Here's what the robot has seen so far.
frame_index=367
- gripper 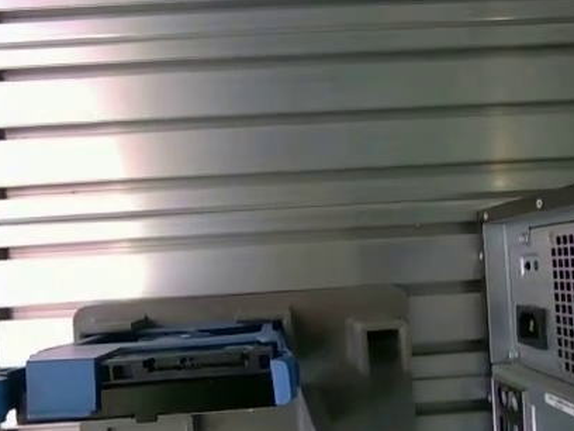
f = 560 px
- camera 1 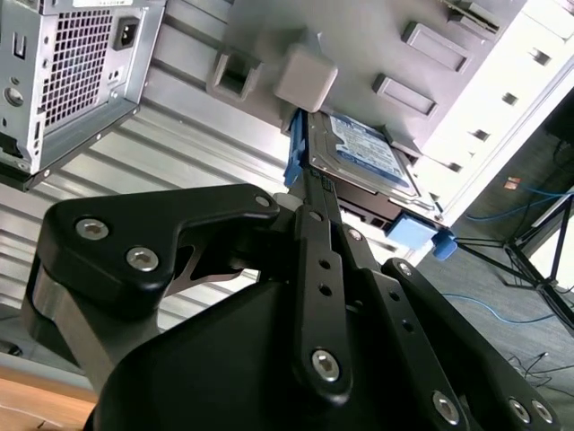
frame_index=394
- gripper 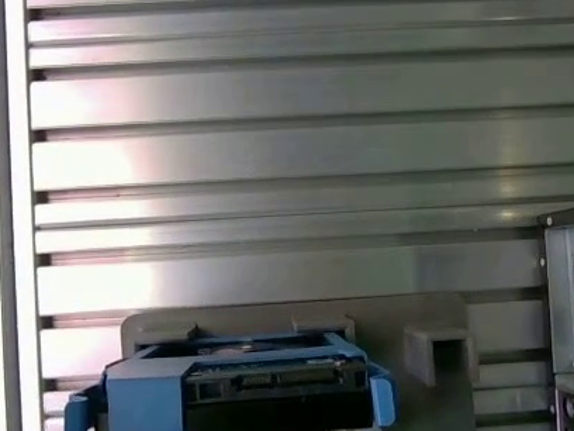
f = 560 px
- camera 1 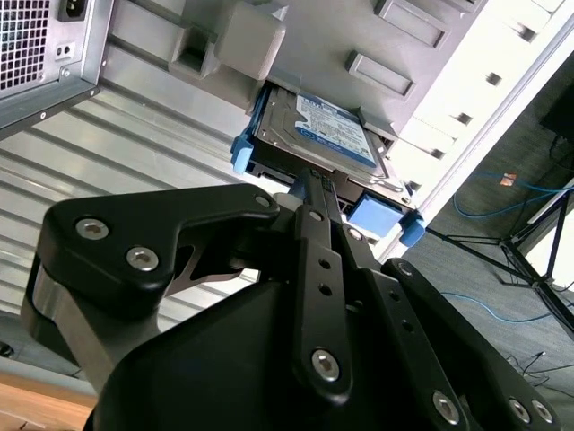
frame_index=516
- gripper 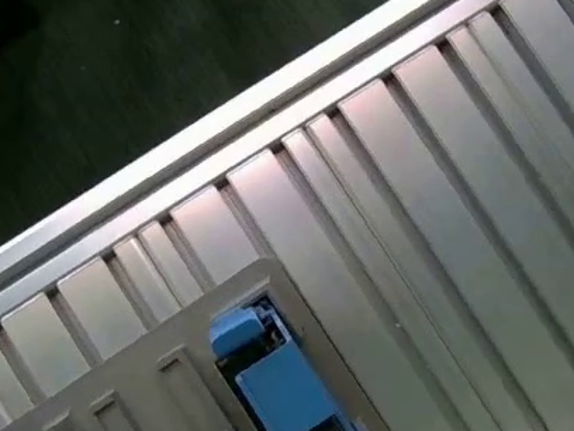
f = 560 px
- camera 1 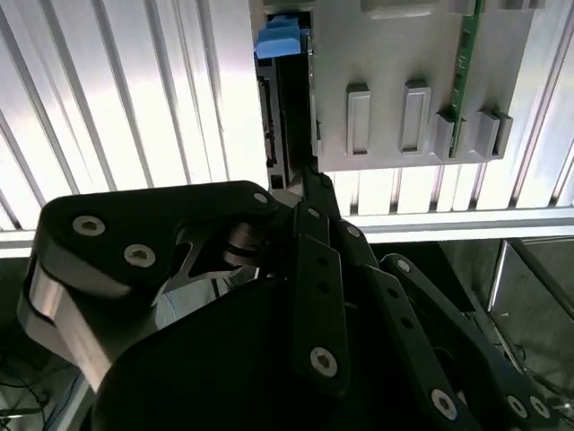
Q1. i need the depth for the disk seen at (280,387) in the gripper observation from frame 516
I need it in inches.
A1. 6.5

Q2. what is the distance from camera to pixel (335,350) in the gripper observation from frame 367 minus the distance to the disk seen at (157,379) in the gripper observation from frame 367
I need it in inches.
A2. 6.0

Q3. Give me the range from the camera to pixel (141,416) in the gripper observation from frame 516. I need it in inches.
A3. 12.1

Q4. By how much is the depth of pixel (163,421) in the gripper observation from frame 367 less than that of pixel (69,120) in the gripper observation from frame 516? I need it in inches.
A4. 32.2

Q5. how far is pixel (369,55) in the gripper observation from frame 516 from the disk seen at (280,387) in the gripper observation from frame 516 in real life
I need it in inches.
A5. 9.6

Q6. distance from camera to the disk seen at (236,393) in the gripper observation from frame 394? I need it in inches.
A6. 7.7

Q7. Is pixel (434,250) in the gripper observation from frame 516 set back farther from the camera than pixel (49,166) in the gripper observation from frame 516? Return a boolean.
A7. false

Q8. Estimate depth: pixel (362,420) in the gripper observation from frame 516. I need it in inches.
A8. 12.4

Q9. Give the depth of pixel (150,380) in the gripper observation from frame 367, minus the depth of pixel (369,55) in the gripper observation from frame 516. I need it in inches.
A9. -5.6

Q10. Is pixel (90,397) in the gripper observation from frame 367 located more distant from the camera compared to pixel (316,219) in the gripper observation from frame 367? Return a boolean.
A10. false

